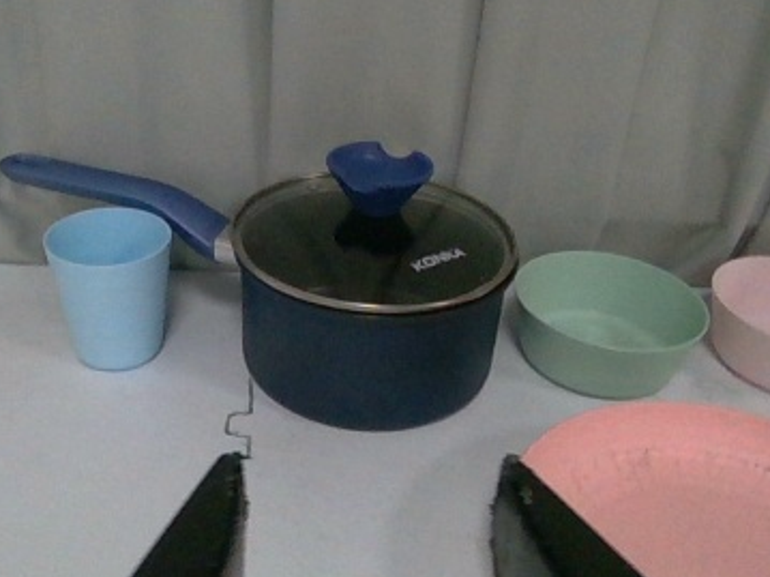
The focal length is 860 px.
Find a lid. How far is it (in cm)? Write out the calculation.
Pixel: (442, 252)
Opposite edges: (233, 233), (515, 257)
Span in pixels = sqrt((515 - 233)**2 + (257 - 233)**2) = 283 px
Physical span ~ 16.6 cm
Depth = focal length * physical span / span in pixels = 860 * 16.6 / 283 = 50.4 cm
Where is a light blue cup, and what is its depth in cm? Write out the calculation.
Pixel: (110, 327)
Opposite edges: (107, 209), (107, 370)
Span in pixels = 370 - 209 = 161 px
Physical span ~ 10.3 cm
Depth = focal length * physical span / span in pixels = 860 * 10.3 / 161 = 55.0 cm
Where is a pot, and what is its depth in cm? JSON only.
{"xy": [329, 337], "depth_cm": 46.4}
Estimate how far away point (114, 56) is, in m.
0.54
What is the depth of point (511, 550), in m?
0.09
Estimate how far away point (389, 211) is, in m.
0.49
